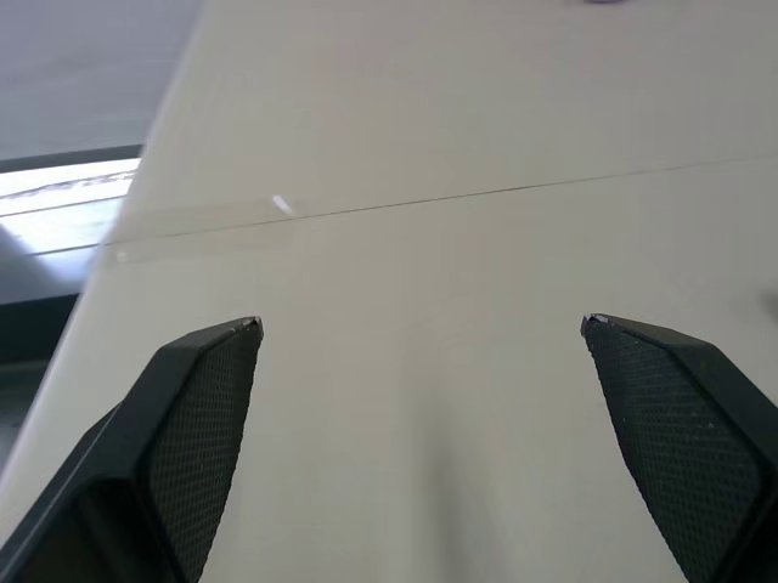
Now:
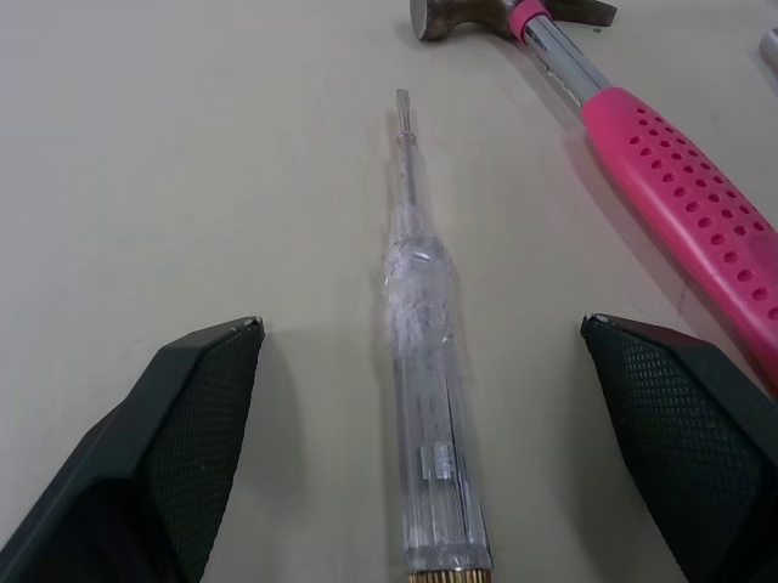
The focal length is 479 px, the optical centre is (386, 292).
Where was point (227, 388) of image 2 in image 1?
on the gripper
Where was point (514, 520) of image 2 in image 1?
out of view
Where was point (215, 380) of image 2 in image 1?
on the gripper
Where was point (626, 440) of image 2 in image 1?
on the gripper
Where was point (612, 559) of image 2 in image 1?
out of view
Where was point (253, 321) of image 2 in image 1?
on the gripper
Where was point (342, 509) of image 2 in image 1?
out of view
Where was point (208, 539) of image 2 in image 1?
on the gripper
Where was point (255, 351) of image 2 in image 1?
on the gripper
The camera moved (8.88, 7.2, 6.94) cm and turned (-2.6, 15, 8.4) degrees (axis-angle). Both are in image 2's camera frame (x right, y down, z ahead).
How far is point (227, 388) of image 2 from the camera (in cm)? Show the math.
Match in image 1: it moves with the camera, so can't triangulate
Depth by eye ≈ 7.9 cm
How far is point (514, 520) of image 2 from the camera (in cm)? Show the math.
Match in image 1: out of view, so can't triangulate
Depth by eye ≈ 8.4 cm
